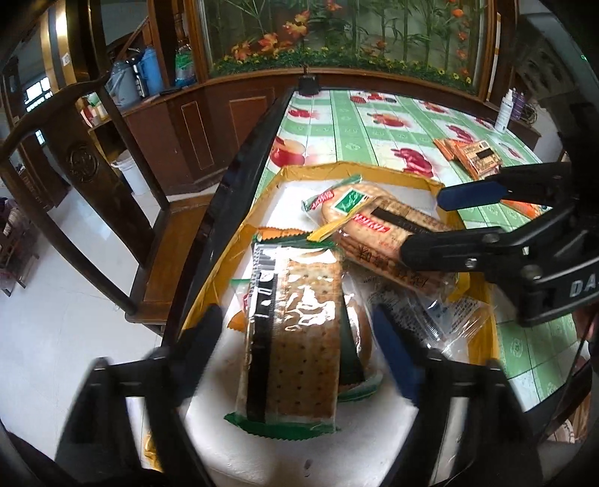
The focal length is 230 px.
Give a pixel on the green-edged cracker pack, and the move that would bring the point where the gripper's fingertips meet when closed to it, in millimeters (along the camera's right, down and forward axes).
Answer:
(292,337), offset (-2, 6, -32)

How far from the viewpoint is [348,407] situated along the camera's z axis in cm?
12.0

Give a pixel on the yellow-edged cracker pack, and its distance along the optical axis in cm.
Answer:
(378,232), 13.0 cm

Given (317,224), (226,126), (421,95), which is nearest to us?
(317,224)

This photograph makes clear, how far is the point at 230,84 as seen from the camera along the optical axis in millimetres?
1017

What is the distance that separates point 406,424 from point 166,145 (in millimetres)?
1561

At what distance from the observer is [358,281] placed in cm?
14.0

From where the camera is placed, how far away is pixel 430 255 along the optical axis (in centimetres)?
9.0

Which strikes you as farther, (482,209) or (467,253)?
(482,209)

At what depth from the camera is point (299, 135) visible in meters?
0.360

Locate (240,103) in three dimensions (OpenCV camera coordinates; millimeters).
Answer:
(-326, -832, 1119)

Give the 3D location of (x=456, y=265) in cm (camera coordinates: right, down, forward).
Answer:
(6.5, 0.8, 7.8)

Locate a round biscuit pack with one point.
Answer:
(358, 337)

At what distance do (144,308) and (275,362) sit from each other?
0.501m

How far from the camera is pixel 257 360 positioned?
0.308 ft

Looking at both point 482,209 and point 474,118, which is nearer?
point 482,209

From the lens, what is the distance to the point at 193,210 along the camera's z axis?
2.101 ft

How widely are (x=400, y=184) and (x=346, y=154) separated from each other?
0.121 metres

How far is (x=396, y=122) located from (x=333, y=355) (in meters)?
0.488

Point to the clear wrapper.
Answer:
[442, 322]

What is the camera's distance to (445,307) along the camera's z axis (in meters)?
0.112
